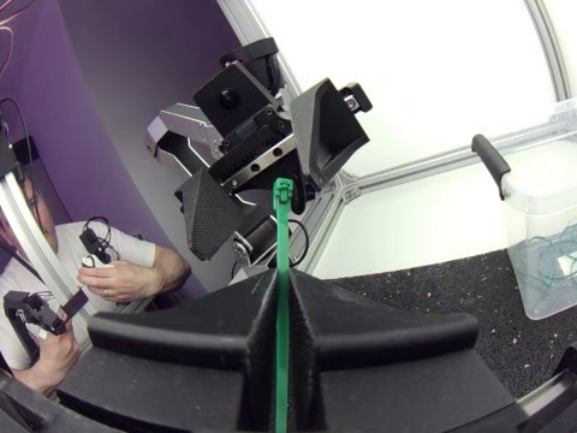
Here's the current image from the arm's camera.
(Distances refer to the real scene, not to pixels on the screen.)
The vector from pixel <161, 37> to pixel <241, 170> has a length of 162 centimeters.
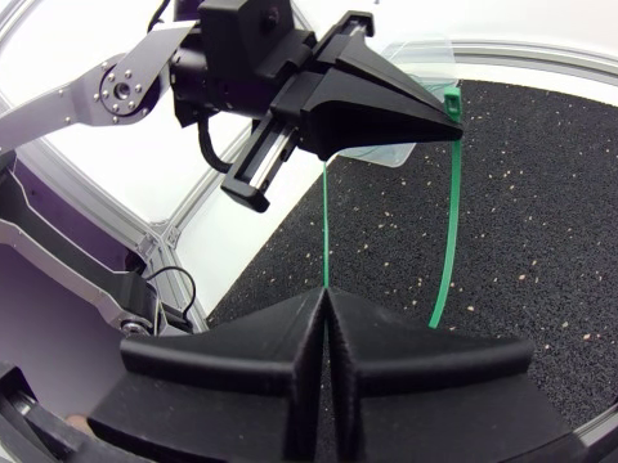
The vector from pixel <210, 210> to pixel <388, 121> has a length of 61 centimeters.
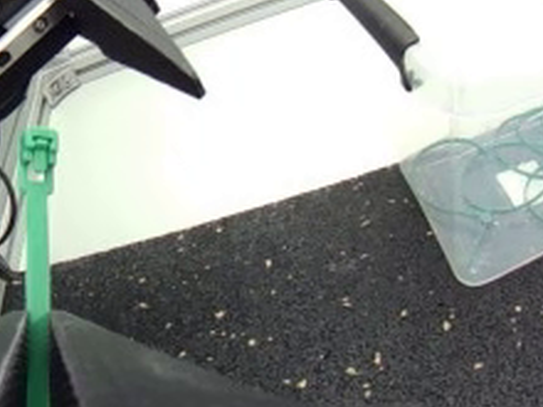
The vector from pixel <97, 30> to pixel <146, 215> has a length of 33 centimeters.
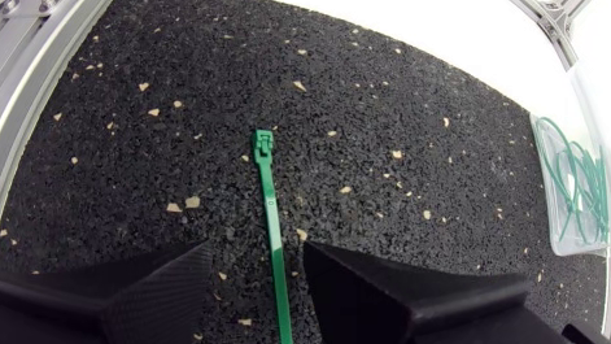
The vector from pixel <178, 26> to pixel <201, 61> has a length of 3 centimeters.
